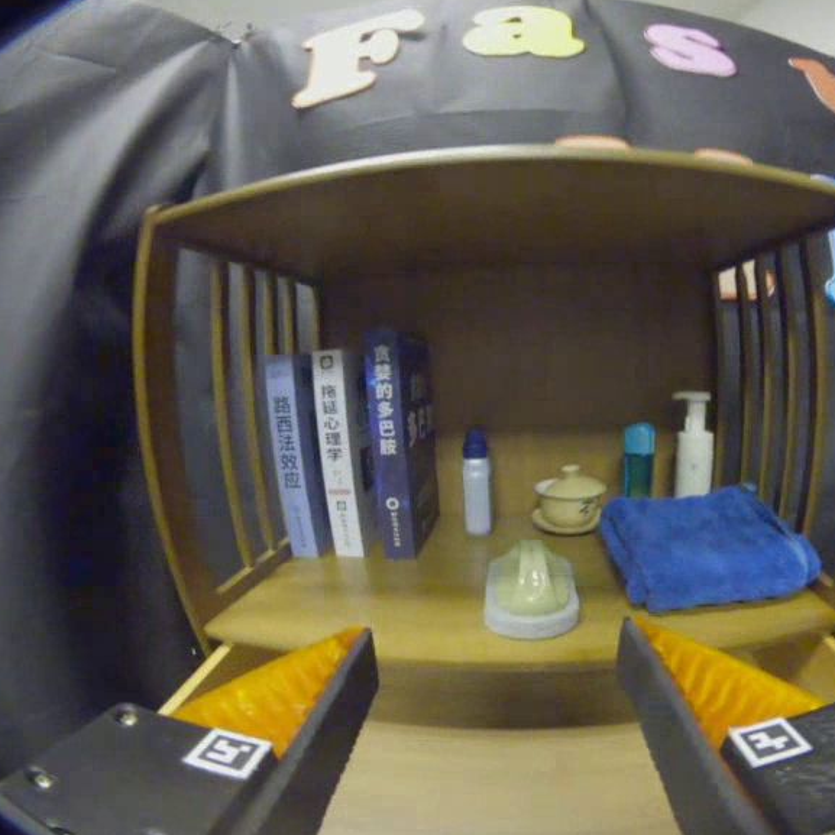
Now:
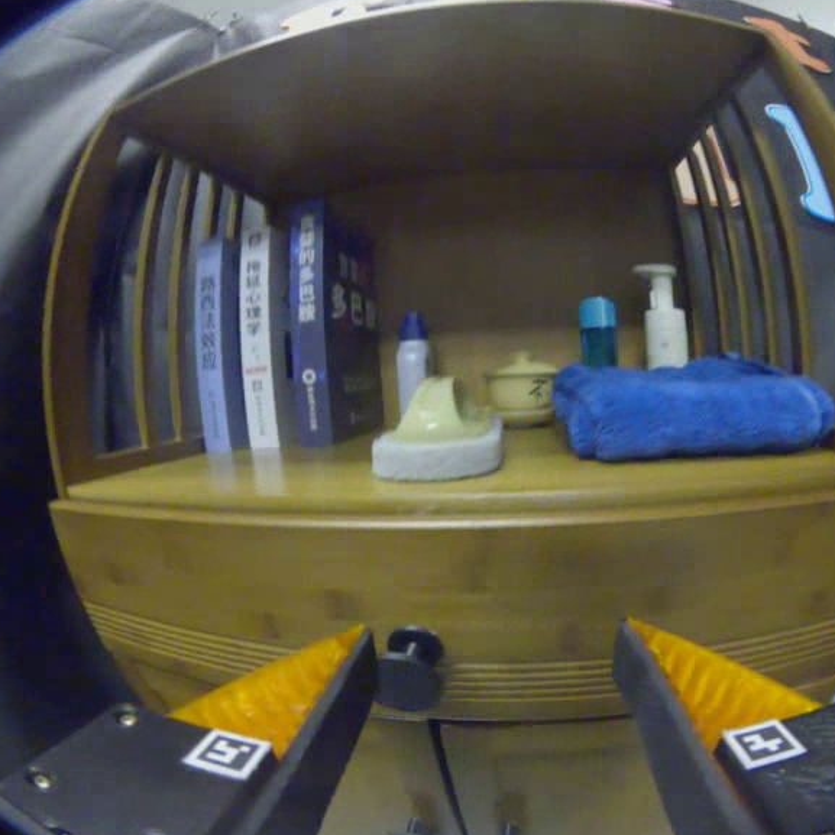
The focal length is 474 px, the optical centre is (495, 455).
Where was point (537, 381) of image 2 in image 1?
[586, 502]
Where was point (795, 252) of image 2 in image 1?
[821, 422]
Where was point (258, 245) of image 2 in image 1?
[330, 369]
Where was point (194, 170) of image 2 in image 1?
[248, 270]
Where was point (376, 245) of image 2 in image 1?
[431, 344]
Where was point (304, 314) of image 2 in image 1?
[386, 448]
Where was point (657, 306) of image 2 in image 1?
[691, 429]
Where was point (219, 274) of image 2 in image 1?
[292, 395]
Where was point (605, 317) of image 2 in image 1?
[646, 444]
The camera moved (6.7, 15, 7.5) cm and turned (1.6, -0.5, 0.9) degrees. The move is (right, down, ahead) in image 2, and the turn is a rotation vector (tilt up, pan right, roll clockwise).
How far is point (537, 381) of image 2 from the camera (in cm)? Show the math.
Same point in image 1: (586, 502)
Lens distortion: too large to triangulate
Depth by eye ≈ 44.7 cm
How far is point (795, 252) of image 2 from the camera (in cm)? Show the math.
Same point in image 1: (821, 422)
Lens distortion: too large to triangulate
Depth by eye ≈ 27.7 cm
